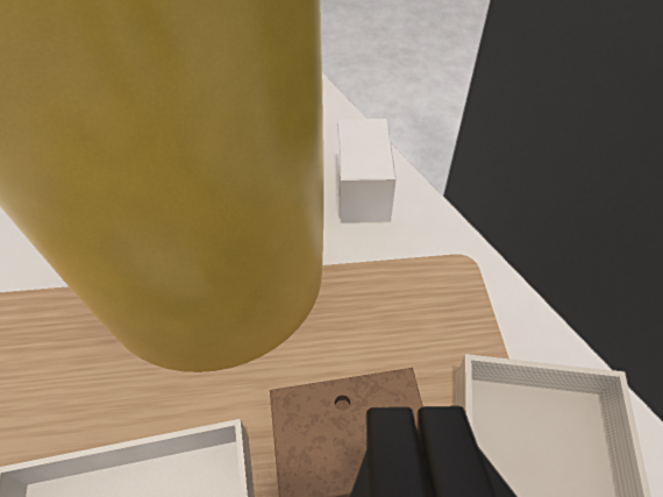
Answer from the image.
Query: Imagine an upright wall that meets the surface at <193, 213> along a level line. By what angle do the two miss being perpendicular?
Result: 89 degrees
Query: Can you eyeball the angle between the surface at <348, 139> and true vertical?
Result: 90 degrees
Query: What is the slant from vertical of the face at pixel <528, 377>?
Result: 0 degrees
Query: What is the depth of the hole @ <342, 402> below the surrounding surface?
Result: 0.6 cm
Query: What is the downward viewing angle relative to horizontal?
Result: 51 degrees
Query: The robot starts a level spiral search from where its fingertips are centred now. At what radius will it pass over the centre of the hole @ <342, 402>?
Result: 4.3 cm
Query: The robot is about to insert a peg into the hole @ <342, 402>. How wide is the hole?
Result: 0.7 cm
